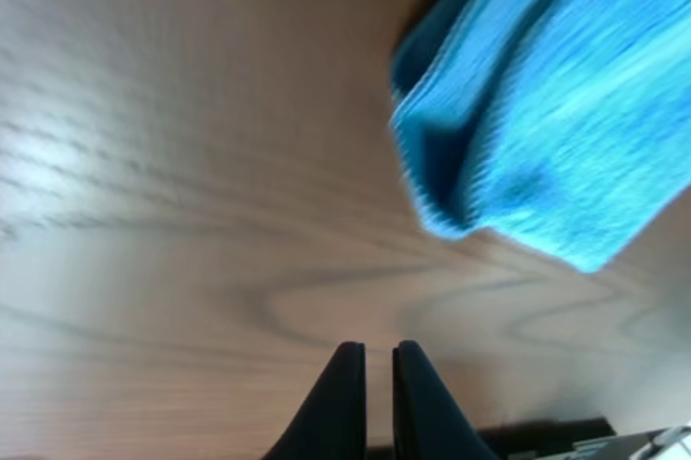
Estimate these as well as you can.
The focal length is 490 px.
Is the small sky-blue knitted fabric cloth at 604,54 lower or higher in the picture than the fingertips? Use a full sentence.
The small sky-blue knitted fabric cloth at 604,54 is higher in the picture.
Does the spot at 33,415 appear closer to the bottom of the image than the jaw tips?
Yes.
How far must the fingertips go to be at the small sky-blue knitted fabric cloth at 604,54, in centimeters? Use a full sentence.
Distance from the claw tips to the small sky-blue knitted fabric cloth at 604,54 is estimated at 12.0cm.
